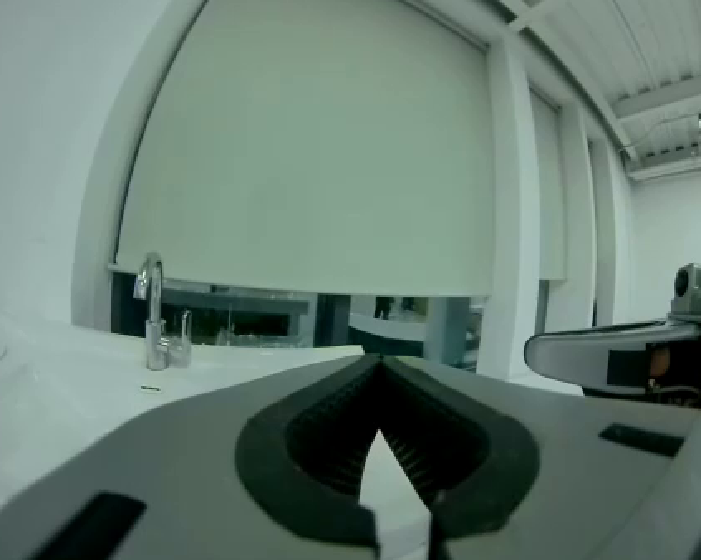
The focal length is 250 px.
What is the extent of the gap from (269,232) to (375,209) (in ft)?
1.255

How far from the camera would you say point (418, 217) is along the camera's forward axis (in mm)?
954

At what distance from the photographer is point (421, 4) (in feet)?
2.698

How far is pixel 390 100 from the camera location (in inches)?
33.38

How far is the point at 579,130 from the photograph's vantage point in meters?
1.303

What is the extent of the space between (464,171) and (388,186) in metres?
0.451

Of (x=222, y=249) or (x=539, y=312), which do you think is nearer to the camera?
(x=222, y=249)

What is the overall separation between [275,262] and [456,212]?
0.792 meters

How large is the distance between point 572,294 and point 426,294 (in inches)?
56.62

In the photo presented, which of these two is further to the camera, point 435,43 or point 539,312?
point 539,312

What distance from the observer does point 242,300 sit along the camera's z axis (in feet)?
4.231

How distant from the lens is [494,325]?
113.6 centimetres

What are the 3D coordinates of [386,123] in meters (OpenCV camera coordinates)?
(0.137, -0.616, 0.855)

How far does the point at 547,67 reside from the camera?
1.052 meters

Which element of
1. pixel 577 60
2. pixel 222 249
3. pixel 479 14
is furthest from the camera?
pixel 577 60

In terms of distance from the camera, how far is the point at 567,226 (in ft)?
4.926

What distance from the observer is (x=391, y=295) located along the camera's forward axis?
95.0cm

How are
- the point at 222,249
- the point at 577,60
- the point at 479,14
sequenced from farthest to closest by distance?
the point at 577,60 → the point at 479,14 → the point at 222,249

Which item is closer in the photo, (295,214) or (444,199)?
(295,214)

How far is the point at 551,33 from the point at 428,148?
1.391m

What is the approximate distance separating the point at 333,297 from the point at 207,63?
93.5cm

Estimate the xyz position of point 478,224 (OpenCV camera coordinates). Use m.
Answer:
(0.615, -0.255, 1.088)

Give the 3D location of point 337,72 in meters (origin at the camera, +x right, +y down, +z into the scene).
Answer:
(-0.069, -0.786, 0.754)
